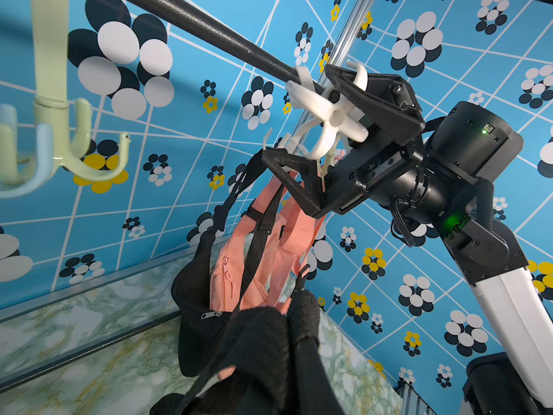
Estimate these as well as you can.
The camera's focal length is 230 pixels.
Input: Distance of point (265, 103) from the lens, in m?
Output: approx. 0.653 m
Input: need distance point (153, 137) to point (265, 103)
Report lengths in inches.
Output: approx. 12.3 in
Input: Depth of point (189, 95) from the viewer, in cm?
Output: approx. 48.9 cm
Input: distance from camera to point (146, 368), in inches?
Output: approx. 19.4 in
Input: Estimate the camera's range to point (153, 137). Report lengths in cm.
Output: approx. 49.0 cm
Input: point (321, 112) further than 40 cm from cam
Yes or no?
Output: no
